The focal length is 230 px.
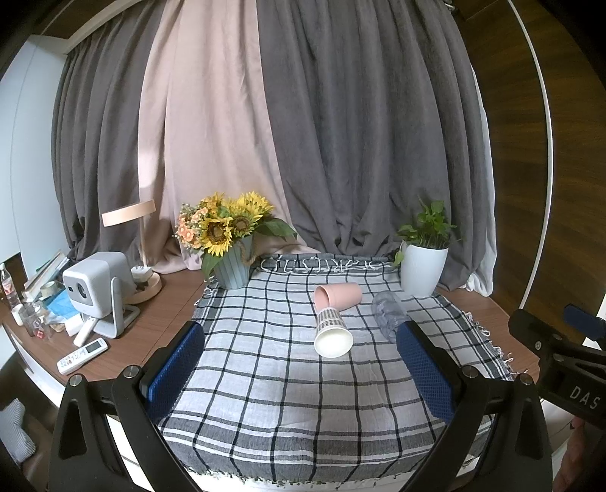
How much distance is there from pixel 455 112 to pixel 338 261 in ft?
2.022

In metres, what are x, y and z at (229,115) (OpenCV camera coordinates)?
(-0.217, -0.432, 0.595)

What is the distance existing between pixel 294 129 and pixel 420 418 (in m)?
0.751

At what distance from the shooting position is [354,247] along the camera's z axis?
30.38 inches

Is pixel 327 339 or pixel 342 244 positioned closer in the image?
pixel 327 339

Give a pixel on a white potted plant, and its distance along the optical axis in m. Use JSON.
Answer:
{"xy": [422, 267], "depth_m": 0.567}

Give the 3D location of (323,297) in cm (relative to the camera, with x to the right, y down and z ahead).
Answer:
(5.6, 9.8, 56.1)

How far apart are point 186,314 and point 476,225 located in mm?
860

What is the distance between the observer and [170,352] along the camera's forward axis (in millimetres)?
77

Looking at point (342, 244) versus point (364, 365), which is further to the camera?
point (342, 244)

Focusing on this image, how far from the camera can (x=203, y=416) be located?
280 millimetres

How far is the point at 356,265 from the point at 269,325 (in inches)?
15.10

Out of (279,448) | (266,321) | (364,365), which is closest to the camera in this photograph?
(279,448)

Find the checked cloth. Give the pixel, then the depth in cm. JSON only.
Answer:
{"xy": [265, 379], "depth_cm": 36.9}

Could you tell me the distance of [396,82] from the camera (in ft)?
1.738

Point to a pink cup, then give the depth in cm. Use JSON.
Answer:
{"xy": [338, 295], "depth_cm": 53.4}

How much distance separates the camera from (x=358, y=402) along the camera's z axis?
0.316m

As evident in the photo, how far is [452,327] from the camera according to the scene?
463 mm

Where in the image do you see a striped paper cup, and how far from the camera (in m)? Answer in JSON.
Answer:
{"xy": [332, 333], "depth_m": 0.407}

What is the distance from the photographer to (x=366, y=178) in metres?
0.644

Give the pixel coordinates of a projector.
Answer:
(96,288)

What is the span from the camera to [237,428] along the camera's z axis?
26.9 cm

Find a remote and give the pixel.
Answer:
(81,350)
